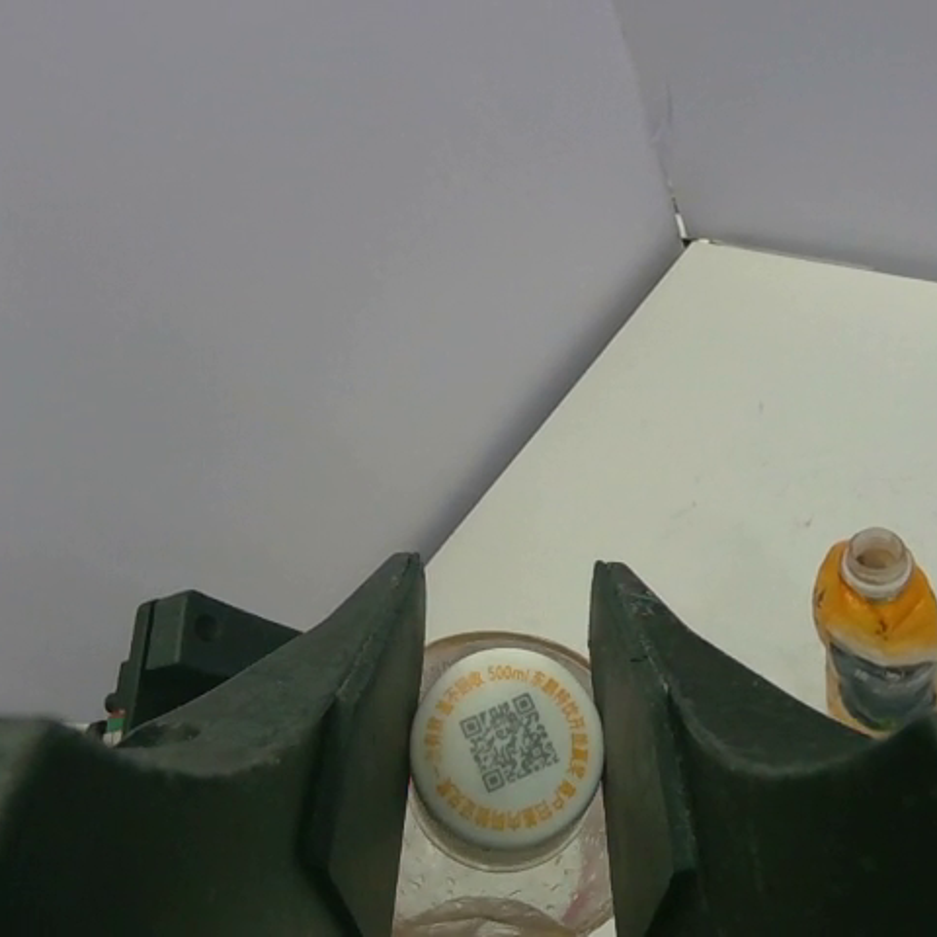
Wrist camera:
With sorted(objs, key=lambda o: -o.x), would the orange bottle at (877, 613) appear after or before a detection at the image's centre column? Answer: before
To stop the white cap at (508, 736) from being pushed sideways into the orange bottle at (877, 613), which side of the white cap at (508, 736) should a stopper go on, right or left, as the camera sees it? Answer: right
Which of the orange bottle at (877, 613) or the white cap at (508, 736) could the wrist camera touch with a longer straight move? Answer: the orange bottle
First claim: the white cap at (508, 736) is nearer the camera than the orange bottle at (877, 613). Second claim: the orange bottle at (877, 613) is nearer the camera than the white cap at (508, 736). Which is true, the first claim or the second claim? Answer: the first claim
